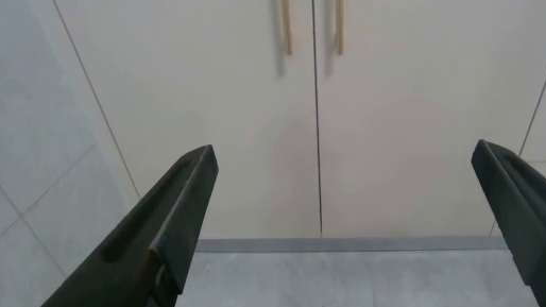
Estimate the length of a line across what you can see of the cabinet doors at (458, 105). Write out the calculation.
True size ≈ 39.8 cm
Endpoints: (320, 105), (534, 105)
Size in the image = 534 - 320 = 214 px
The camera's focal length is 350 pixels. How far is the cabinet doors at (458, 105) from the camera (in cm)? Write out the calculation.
Depth = focal length × true size / size in the image = 350 × 39.8 / 214 = 65.1 cm
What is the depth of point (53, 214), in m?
0.56
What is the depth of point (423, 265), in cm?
92.1
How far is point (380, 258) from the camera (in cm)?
94.0
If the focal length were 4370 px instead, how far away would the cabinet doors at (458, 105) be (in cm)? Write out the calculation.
Depth = focal length × true size / size in the image = 4370 × 39.8 / 214 = 812.7 cm
